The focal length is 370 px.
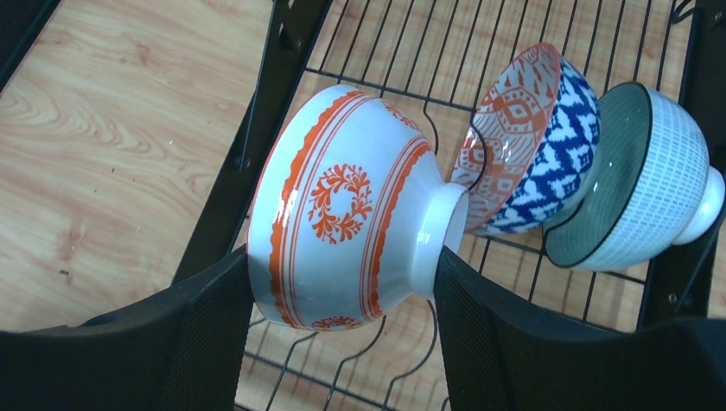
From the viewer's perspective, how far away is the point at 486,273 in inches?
10.08

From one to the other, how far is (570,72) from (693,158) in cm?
6.8

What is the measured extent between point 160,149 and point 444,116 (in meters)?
0.244

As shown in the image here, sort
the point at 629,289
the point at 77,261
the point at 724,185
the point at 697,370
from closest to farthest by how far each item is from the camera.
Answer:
the point at 697,370 → the point at 724,185 → the point at 629,289 → the point at 77,261

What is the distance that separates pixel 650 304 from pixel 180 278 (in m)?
0.291

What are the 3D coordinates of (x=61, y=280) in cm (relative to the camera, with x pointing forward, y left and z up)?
(30.3, 24.9, -6.2)

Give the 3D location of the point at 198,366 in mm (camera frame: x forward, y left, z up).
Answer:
(92, 41, -40)

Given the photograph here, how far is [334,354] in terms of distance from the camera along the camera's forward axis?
0.267 m

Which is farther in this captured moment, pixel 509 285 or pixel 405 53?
pixel 405 53

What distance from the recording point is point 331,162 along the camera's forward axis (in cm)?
12.2

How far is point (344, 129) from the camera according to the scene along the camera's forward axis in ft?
0.418

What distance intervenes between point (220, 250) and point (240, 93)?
0.483 feet

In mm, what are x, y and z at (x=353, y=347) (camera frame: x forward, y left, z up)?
(267, 7, -102)

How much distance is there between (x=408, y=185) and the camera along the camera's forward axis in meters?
0.130

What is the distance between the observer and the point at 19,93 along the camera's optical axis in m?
0.349

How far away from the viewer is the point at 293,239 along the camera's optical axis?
0.119m

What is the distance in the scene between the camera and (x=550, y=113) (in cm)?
16.7

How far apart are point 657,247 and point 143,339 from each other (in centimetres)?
22.0

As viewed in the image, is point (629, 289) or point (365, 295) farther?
point (629, 289)

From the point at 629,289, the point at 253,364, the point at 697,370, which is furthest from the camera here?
the point at 253,364

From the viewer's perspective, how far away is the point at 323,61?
1.037ft

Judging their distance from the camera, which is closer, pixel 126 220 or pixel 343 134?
pixel 343 134

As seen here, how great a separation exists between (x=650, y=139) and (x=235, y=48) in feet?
1.051
